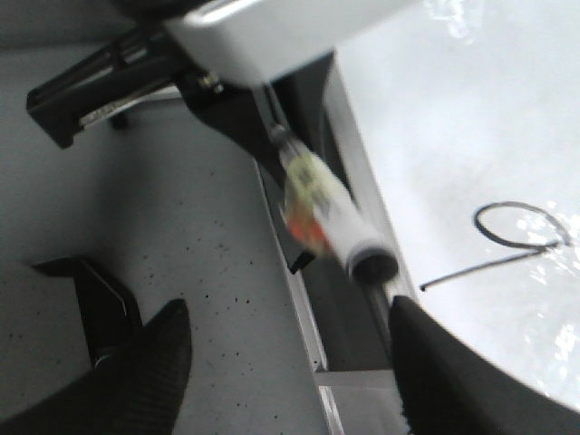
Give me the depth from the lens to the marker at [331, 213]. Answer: 6.0 in
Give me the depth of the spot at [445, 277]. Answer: 11.5 in
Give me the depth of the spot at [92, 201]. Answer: 44.4 in
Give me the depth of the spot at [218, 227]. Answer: 45.9 in
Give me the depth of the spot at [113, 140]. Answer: 47.1 in
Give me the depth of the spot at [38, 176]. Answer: 44.1 in
